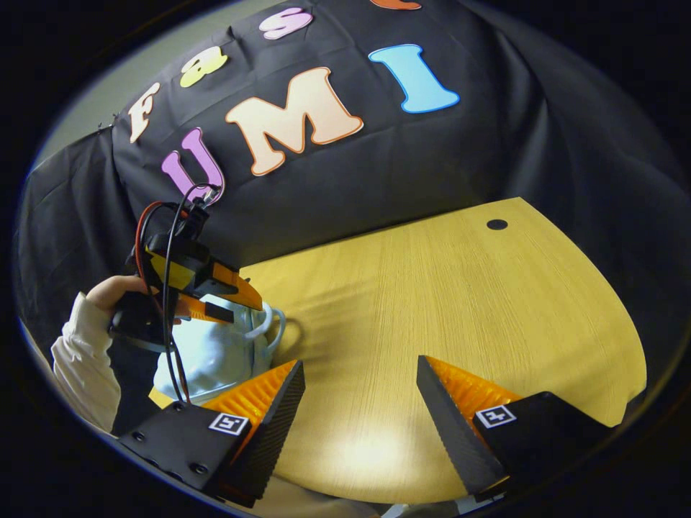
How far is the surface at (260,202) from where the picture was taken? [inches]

roughly 28.4 in

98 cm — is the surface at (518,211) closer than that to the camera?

yes

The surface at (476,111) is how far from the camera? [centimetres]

roughly 43.9 cm

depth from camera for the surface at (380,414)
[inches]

roughly 10.2 in

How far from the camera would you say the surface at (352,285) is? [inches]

roughly 22.1 in

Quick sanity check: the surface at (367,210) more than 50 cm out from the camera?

yes

